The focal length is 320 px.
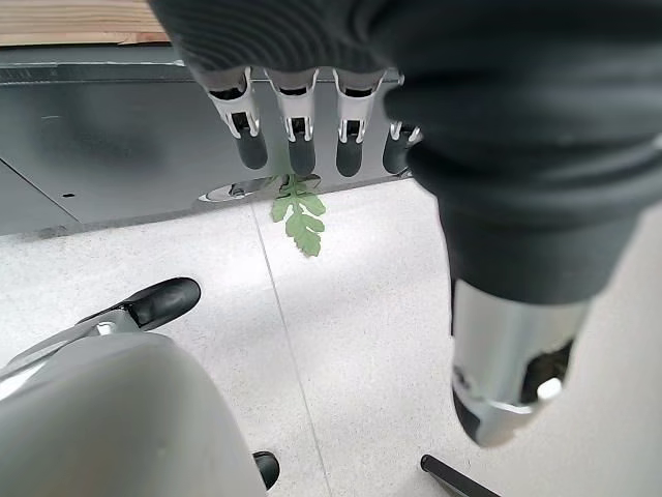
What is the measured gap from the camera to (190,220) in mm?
605

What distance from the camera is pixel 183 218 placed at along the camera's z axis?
59.9 cm

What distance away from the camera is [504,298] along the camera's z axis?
73 millimetres

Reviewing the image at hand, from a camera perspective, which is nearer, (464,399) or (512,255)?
(512,255)

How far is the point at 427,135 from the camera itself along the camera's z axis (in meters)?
0.06

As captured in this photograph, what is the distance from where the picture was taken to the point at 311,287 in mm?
714

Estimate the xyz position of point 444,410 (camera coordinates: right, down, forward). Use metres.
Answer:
(0.279, 0.376, 0.853)

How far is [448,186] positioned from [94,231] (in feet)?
2.08

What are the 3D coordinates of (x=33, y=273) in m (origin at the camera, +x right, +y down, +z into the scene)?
(-0.465, 0.010, 0.495)

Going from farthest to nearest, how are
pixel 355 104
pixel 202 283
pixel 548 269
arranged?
1. pixel 202 283
2. pixel 355 104
3. pixel 548 269

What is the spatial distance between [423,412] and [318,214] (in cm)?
55.6

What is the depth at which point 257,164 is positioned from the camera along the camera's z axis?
0.18m

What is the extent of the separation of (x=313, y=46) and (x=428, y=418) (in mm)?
897

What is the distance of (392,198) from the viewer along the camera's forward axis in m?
0.89

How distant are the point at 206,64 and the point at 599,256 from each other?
102 millimetres

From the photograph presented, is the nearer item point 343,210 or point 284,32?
point 284,32

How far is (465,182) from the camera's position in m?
0.06

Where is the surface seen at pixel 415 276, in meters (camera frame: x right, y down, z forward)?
(0.212, 0.027, 0.887)

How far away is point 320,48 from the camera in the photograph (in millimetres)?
68

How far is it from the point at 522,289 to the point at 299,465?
27.45 inches

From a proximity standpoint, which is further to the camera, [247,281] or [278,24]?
[247,281]

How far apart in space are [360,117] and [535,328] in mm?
121

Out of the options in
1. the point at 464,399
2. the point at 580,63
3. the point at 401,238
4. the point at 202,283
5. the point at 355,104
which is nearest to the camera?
the point at 580,63
